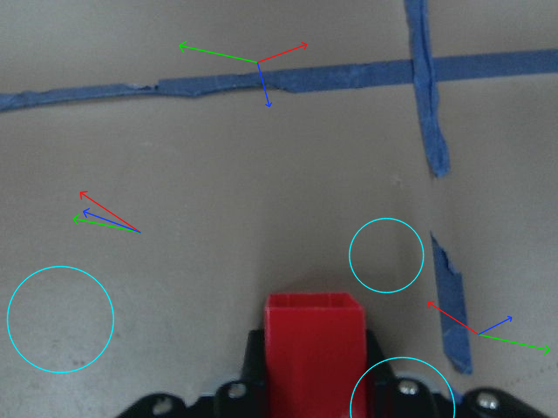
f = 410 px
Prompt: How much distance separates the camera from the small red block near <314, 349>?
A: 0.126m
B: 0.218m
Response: A: 0.126m

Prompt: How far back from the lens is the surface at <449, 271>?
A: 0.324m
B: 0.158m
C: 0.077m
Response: B: 0.158m

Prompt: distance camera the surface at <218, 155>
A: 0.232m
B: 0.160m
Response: B: 0.160m

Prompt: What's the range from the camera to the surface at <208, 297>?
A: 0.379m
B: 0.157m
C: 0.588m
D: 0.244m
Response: B: 0.157m

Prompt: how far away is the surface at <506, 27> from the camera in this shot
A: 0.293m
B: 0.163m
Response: B: 0.163m

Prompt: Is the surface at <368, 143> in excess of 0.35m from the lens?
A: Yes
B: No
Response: B: No

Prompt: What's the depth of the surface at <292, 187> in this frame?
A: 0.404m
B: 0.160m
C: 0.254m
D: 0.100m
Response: B: 0.160m

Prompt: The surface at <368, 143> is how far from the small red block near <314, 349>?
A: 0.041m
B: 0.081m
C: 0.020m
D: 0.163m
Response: B: 0.081m

